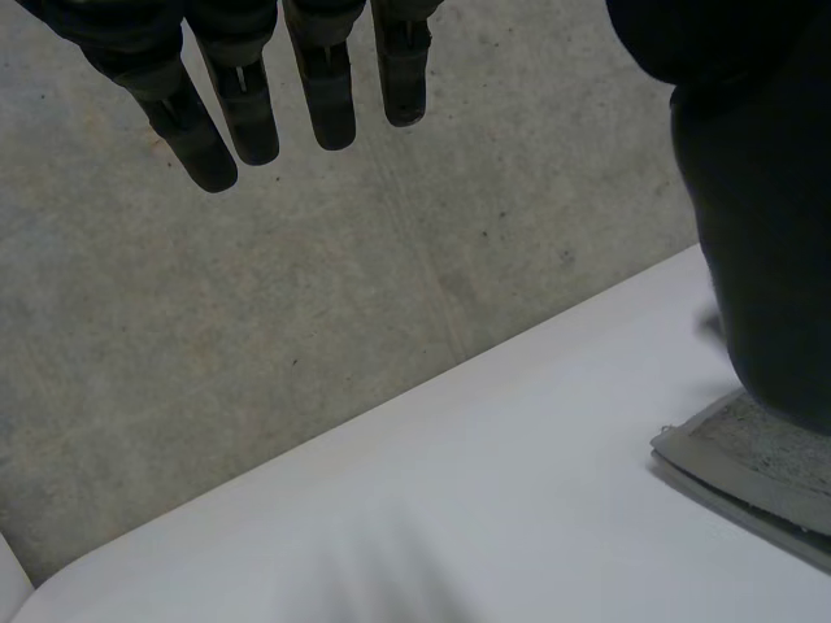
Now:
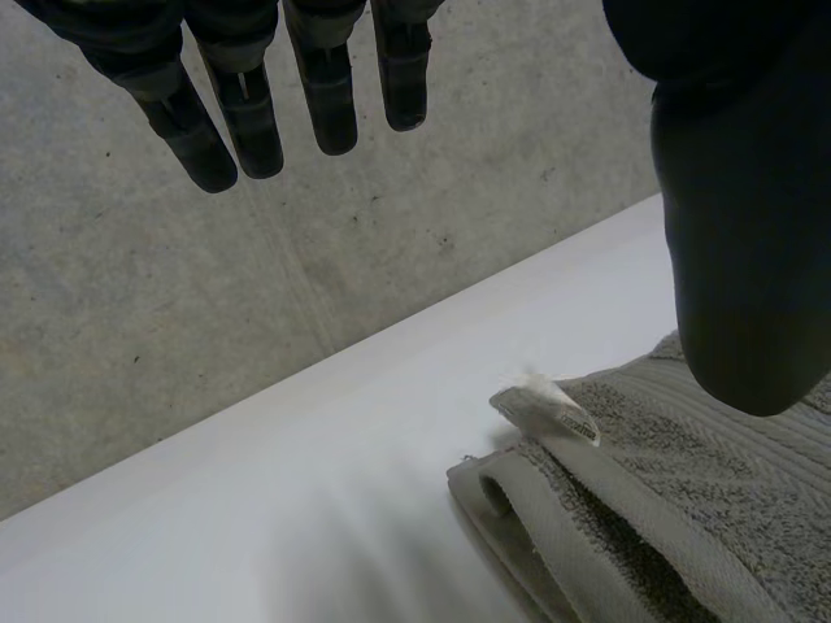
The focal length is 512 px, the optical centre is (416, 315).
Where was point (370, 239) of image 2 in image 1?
[498, 253]
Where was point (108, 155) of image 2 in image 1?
[278, 179]
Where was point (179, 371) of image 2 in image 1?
[331, 374]
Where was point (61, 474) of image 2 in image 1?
[231, 464]
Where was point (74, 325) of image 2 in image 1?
[246, 330]
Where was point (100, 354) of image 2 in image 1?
[266, 357]
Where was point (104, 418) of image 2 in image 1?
[267, 415]
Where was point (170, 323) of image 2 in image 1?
[324, 330]
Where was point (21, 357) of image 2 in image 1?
[203, 358]
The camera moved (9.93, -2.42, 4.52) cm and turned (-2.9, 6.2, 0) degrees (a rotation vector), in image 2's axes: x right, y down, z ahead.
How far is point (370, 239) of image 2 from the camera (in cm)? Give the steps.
Same point in image 1: (498, 253)
Lens distortion: small
Without the rotation = (498, 253) rotated by (2.9, -6.2, 0) degrees = (442, 227)
Shift in x = 442 - 370 = 72 px
Pixels from centre = 442 - 416 = 26 px
Depth = (focal length · move right - pixels from centre · move ahead) / shift = (512 · 9.93 - 26 · 4.52) / 72 = (5084.16 - 117.52) / 72 = 4966.64 / 72 = 69.0 cm
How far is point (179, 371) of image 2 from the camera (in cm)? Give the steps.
Same point in image 1: (331, 374)
Lens distortion: small
Without the rotation = (331, 374) rotated by (2.9, -6.2, 0) degrees = (273, 349)
Shift in x = 273 - 179 = 94 px
Pixels from centre = 273 - 416 = -143 px
Depth = (focal length · move right - pixels from centre · move ahead) / shift = (512 · 9.93 - (-143) · 4.52) / 94 = (5084.16 - (-646.36)) / 94 = 5730.52 / 94 = 61.0 cm
